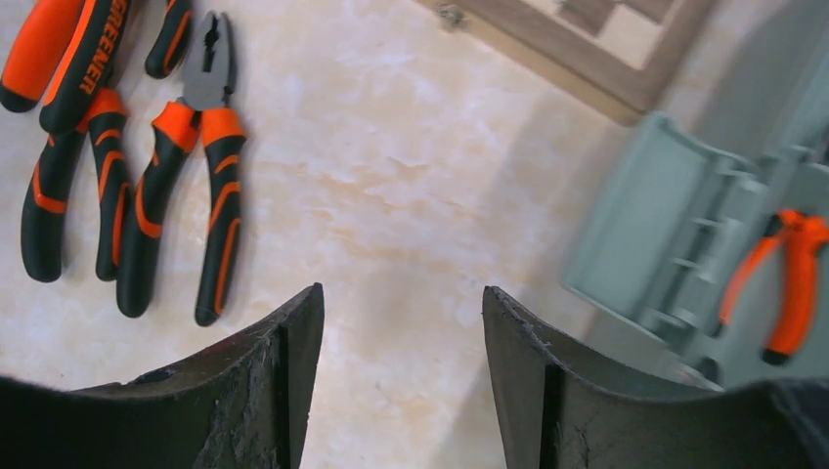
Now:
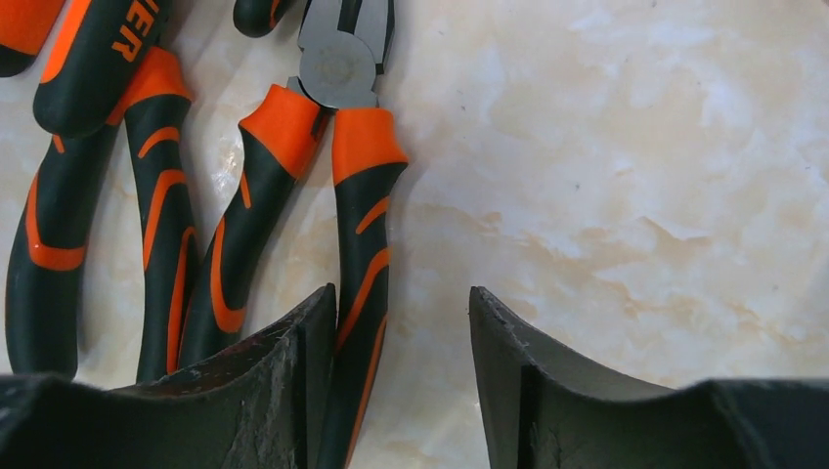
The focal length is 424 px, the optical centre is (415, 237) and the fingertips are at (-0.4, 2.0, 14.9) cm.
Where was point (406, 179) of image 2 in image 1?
[251, 148]
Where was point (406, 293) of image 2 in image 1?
[256, 213]
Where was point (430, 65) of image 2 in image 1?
[261, 87]
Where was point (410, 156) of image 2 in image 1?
[251, 135]
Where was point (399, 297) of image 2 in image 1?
[251, 215]
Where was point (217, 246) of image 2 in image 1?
[140, 187]
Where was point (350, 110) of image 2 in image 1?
[209, 110]
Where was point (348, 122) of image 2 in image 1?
[208, 116]
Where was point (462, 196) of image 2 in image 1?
[284, 155]
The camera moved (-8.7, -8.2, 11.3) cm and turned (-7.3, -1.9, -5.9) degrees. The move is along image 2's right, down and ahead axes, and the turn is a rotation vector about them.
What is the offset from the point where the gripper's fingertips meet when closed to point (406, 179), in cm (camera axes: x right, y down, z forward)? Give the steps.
Match in image 1: (251, 148)
Lens distortion: small
With the camera's turn undone = (251, 148) rotated by (7.3, 1.9, 5.9) degrees = (274, 75)
Shift in x = 274 - 406 = -132 px
Pixels from centre = 274 - 415 = -141 px
Depth = (focal length * move right - pixels from centre * move ahead) / shift = (424 * (-8.7) - (-141) * 11.3) / (-132) = (-3688.8 - (-1593.3)) / (-132) = -2095.5 / (-132) = 15.9 cm
Right of the camera = (x - centre x) * depth / focal length = (406 - 415) * 15.9 / 424 = -0.3 cm
Down from the camera = (y - centre y) * depth / focal length = (179 - 237) * 15.9 / 424 = -2.2 cm
From the fingertips = (right, down, depth) - fingertips = (-0.3, -2.2, 15.9) - (-0.4, 2.0, 14.9) = (0.1, -4.2, 1.0) cm
Would the fingertips close on that exact spot? no
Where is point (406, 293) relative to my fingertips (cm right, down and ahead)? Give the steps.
Match in image 1: (256, 213)
Lens distortion: small
With the camera's turn undone = (256, 213) rotated by (7.3, 1.9, 5.9) degrees = (275, 143)
Shift in y = 143 - 293 = -150 px
Pixels from centre = 143 - 237 = -94 px
Depth = (focal length * move down - pixels from centre * move ahead) / shift = (424 * (-8.2) - (-94) * 11.3) / (-150) = (-3476.8 - (-1062.2)) / (-150) = -2414.6 / (-150) = 16.1 cm
Right of the camera = (x - centre x) * depth / focal length = (406 - 415) * 16.1 / 424 = -0.3 cm
Down from the camera = (y - centre y) * depth / focal length = (293 - 237) * 16.1 / 424 = 2.1 cm
From the fingertips = (right, down, depth) - fingertips = (-0.3, 2.1, 16.1) - (-0.4, 2.0, 14.9) = (0.1, 0.1, 1.2) cm
Would the fingertips close on that exact spot? maybe
